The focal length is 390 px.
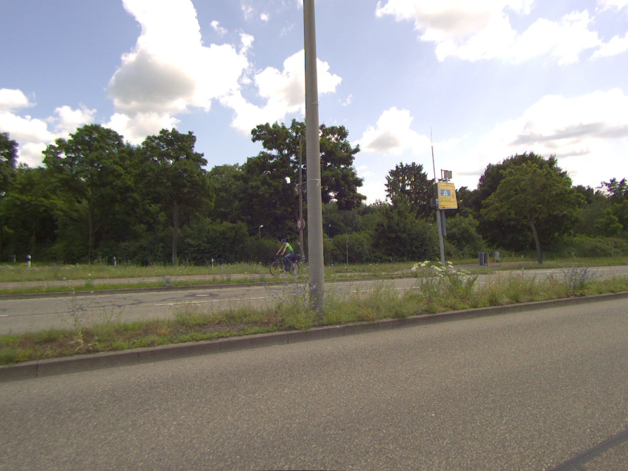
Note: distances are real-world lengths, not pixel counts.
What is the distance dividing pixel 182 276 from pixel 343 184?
16.2 metres

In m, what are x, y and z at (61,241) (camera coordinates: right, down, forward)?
(-28.02, 0.69, 41.99)

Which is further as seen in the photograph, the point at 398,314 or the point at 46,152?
the point at 46,152

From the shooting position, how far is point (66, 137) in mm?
36732

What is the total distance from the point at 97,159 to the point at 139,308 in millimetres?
33550

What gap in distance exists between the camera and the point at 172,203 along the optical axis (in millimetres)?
34262

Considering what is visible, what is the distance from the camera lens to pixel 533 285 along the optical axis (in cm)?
999

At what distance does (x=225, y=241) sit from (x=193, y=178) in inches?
228

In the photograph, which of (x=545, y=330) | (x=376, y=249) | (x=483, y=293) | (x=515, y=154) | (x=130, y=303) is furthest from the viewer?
(x=515, y=154)

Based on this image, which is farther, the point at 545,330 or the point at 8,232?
the point at 8,232

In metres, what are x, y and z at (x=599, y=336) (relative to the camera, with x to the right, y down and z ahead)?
(4.46, 1.52, 6.17)

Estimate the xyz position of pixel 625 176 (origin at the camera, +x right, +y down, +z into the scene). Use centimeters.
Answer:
(3920, -712, 5002)

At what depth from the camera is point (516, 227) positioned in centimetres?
4432

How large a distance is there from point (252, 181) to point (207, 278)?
15.0m

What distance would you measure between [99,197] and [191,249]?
10.9 m

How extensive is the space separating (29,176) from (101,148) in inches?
572

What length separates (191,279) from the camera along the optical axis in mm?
14058

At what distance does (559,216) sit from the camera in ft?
143

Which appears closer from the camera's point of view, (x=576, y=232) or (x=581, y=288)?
(x=581, y=288)

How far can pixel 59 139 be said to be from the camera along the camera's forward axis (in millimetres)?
36279

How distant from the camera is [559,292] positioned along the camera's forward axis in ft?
32.0

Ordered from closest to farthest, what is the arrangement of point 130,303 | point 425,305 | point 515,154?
1. point 425,305
2. point 130,303
3. point 515,154

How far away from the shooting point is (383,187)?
71380 mm
